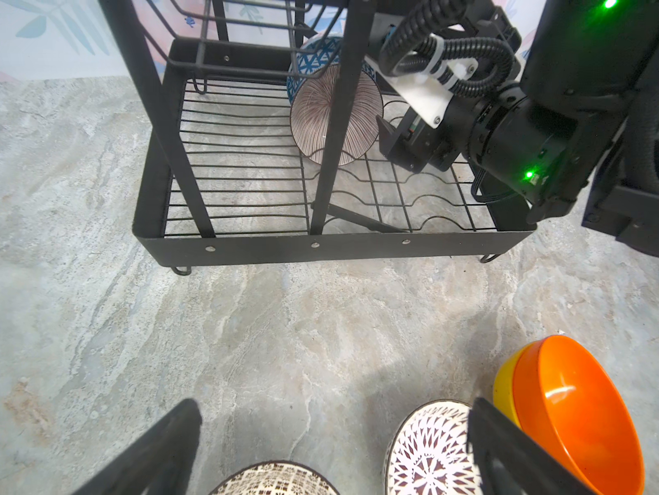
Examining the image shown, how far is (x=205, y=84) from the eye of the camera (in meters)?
0.409

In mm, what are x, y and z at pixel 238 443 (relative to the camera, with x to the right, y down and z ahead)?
(-78, 158, 237)

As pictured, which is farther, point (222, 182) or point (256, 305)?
point (222, 182)

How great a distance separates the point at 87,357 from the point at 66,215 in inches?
5.93

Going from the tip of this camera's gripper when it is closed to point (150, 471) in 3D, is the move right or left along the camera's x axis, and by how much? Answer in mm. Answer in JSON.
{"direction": "left", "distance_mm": 45}

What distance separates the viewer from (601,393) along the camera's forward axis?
250mm

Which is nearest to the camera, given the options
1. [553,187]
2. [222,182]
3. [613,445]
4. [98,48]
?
[553,187]

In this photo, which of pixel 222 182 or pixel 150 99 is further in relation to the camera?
pixel 222 182

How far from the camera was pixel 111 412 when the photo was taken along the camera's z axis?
23.3cm

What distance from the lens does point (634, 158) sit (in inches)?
5.85

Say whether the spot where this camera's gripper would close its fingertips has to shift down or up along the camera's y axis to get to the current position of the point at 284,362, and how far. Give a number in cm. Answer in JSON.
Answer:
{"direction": "down", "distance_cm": 5.3}

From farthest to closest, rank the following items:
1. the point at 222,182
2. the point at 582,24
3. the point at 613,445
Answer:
1. the point at 222,182
2. the point at 613,445
3. the point at 582,24

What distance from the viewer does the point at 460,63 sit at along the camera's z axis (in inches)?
8.49

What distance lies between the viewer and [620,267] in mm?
400

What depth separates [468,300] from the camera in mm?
335

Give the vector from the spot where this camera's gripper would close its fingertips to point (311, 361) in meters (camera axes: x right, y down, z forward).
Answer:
(-0.019, 0.054, 0.182)

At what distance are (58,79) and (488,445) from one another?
1.909 feet

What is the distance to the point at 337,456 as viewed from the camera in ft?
0.798

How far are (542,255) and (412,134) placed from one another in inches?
11.03

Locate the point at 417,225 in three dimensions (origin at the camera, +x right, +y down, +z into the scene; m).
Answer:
(0.119, -0.027, 0.372)

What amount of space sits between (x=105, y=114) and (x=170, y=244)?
26.1 centimetres

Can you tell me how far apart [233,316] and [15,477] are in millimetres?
184

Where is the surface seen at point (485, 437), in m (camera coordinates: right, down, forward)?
(0.047, 0.053, 0.081)

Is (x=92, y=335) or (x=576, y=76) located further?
(x=92, y=335)

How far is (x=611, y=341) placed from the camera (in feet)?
1.121

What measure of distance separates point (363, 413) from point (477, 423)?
0.659 feet

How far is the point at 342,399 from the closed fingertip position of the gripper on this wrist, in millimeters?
192
